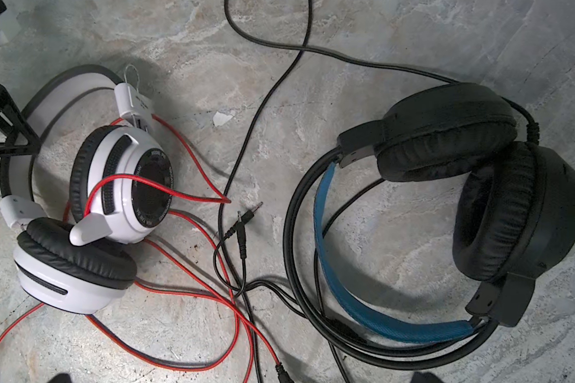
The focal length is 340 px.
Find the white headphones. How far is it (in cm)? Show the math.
Position in the image: (74, 264)
Opposite edges: (35, 297), (128, 85)
Size in pixels = sqrt((128 - 35)^2 + (297 - 85)^2) = 232 px
Actual size ≈ 19.2 cm
Distance from the camera = focal length * actual size / size in pixels = 340 * 19.2 / 232 = 28.1 cm
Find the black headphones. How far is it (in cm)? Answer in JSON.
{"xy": [445, 133], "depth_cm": 23.9}
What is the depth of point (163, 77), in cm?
38.0
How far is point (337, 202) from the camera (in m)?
0.337
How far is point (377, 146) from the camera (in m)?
0.281
